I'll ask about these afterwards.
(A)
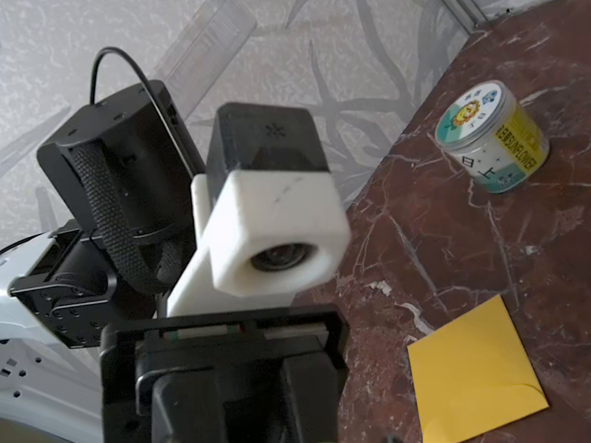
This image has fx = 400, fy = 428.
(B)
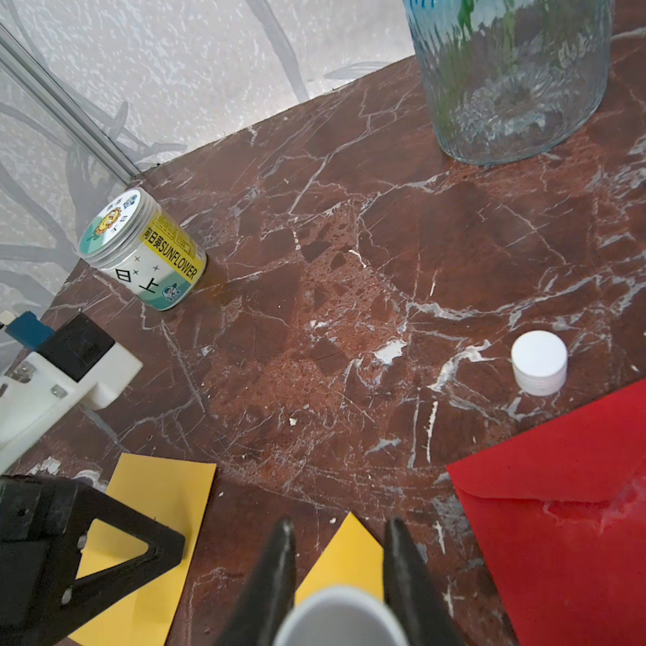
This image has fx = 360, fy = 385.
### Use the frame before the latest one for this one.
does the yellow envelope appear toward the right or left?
Right

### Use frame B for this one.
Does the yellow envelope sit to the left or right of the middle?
Left

